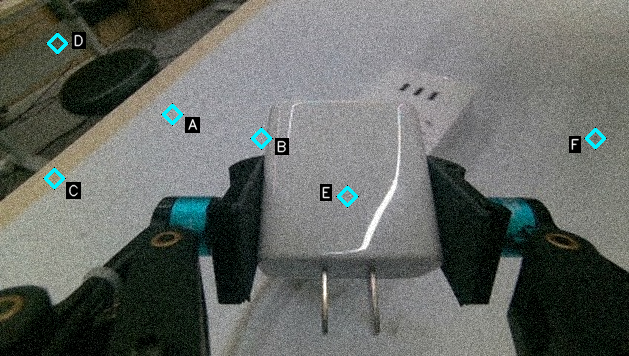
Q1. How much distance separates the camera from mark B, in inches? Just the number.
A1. 12.9

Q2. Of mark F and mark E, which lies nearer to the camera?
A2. mark E

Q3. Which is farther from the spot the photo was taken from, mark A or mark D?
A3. mark D

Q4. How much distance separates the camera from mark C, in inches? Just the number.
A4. 13.9

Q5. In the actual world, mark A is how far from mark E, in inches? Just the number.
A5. 14.0

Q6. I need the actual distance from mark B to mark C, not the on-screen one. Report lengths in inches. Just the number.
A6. 9.4

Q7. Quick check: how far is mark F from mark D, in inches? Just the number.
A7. 76.7

